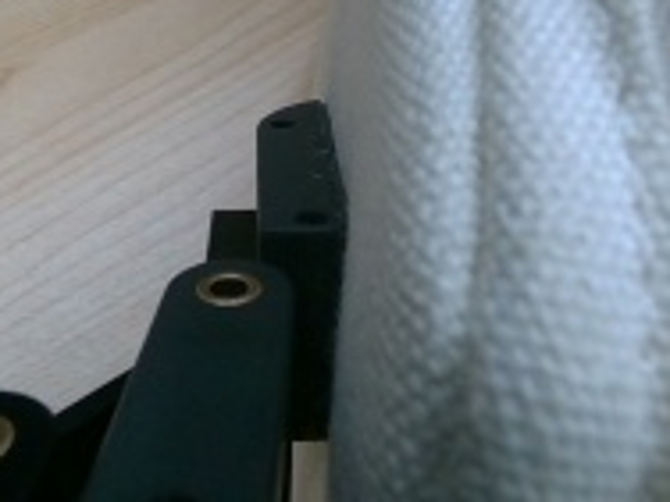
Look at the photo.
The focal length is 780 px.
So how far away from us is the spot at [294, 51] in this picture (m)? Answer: 0.212 m
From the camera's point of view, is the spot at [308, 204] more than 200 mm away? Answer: no
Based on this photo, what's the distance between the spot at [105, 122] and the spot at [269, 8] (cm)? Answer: 6.4 cm
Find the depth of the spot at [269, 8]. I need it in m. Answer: 0.219 m
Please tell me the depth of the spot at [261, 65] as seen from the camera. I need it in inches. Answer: 8.1 in
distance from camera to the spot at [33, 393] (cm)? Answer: 14.8 cm
